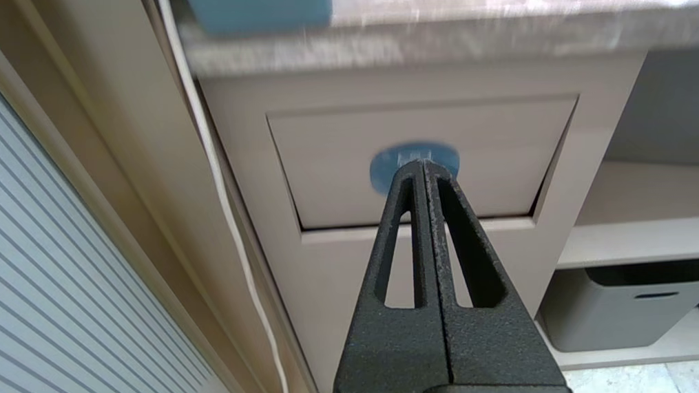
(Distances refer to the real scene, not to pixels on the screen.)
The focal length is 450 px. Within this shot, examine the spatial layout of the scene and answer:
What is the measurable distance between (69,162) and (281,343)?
1.499 feet

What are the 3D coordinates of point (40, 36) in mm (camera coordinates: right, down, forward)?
(-205, -107, 313)

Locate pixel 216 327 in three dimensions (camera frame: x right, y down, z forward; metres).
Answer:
(-0.177, 0.176, 0.618)

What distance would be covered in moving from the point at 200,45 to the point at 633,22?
0.327 metres

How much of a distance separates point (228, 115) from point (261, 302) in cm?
28.7

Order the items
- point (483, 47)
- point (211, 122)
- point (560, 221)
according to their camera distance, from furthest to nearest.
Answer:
point (560, 221)
point (211, 122)
point (483, 47)

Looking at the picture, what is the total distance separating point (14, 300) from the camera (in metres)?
0.333

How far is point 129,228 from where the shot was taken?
42.3 centimetres

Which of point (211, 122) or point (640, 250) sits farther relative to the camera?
point (640, 250)

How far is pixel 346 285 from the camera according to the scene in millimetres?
674

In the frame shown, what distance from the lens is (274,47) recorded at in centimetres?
33.9

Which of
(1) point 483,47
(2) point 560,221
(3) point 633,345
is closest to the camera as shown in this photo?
(1) point 483,47

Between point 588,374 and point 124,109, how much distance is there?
1.047m

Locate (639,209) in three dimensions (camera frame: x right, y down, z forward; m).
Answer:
(0.480, 0.022, 0.706)

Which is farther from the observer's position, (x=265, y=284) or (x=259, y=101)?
(x=265, y=284)

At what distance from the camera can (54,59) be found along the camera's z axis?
0.325 metres

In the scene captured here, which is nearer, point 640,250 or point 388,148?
point 388,148

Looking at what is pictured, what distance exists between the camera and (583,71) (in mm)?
396

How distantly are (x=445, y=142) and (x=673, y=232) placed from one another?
0.470m

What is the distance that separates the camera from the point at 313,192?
1.756ft

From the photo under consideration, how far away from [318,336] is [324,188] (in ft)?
1.229

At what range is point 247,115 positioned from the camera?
1.416 feet

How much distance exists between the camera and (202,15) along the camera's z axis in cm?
31.2
